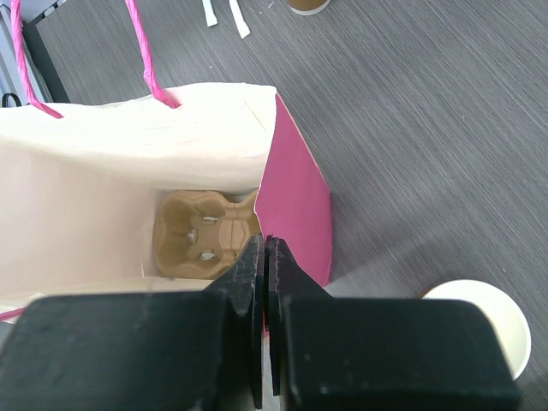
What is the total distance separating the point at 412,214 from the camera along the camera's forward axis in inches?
15.00

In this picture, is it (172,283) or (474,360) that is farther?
(172,283)

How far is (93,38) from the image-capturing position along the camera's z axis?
0.527m

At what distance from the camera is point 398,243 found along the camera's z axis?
0.380 metres

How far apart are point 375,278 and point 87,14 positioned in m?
0.595

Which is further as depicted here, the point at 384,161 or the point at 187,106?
the point at 384,161

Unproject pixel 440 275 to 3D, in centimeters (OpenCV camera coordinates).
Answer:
(18.1, 7.7, 36.5)

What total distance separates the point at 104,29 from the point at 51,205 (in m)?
0.393

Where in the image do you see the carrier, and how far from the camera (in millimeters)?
(205,231), 406 millimeters

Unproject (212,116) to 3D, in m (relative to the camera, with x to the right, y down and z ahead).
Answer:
(-0.034, -0.047, 0.180)

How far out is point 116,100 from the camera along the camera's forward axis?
1.639 feet

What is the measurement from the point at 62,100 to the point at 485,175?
23.87 inches

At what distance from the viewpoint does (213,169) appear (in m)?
0.289

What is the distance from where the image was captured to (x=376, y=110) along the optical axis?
16.04 inches

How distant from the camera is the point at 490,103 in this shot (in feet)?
1.243

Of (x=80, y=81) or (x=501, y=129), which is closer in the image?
(x=501, y=129)

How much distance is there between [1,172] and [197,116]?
0.151 m

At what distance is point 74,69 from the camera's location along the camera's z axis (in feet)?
1.730
